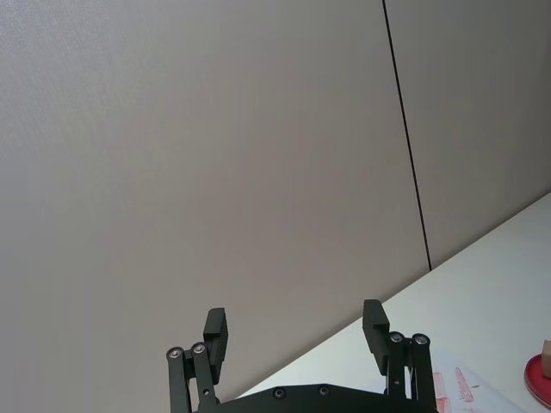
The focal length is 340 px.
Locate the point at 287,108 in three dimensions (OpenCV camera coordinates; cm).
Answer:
(1.1, -10.3, 37.7)

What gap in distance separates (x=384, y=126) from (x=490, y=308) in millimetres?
258

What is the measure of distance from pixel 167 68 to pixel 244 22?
0.09m

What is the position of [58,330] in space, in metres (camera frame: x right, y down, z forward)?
(-0.199, 0.118, 0.306)

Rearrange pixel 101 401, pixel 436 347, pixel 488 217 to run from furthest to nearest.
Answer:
pixel 488 217 → pixel 436 347 → pixel 101 401

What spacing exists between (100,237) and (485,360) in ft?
1.31

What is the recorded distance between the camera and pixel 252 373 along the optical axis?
400 mm

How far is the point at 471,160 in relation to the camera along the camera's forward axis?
52.0 cm

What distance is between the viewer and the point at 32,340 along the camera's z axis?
29.8 centimetres

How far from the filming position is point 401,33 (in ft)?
1.41

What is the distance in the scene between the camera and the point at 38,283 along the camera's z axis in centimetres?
29.4

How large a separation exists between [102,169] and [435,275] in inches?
17.80

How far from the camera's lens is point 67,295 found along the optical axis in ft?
1.00

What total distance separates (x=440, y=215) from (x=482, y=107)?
17.9 centimetres

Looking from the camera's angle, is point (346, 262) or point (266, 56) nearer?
point (266, 56)

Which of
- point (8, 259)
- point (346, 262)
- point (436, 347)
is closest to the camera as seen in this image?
point (8, 259)

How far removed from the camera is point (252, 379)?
401 mm

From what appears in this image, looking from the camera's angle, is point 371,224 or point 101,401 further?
point 371,224

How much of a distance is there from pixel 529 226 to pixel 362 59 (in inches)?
15.53

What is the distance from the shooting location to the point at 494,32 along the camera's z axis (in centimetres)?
50.2

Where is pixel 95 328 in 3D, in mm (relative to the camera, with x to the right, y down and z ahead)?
(-172, 121, 320)

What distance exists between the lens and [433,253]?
512 millimetres

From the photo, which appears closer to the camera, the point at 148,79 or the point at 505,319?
the point at 148,79
